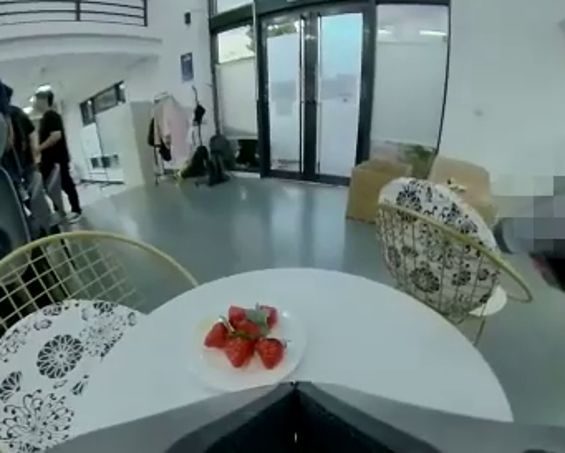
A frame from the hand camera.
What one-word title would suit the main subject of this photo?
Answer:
Strawberries
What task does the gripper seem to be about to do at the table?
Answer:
Picking up fruit
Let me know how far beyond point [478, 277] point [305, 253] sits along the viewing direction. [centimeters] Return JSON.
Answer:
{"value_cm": 154.0}
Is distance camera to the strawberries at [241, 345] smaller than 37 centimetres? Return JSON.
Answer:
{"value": true}
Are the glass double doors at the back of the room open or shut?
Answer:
They are shut
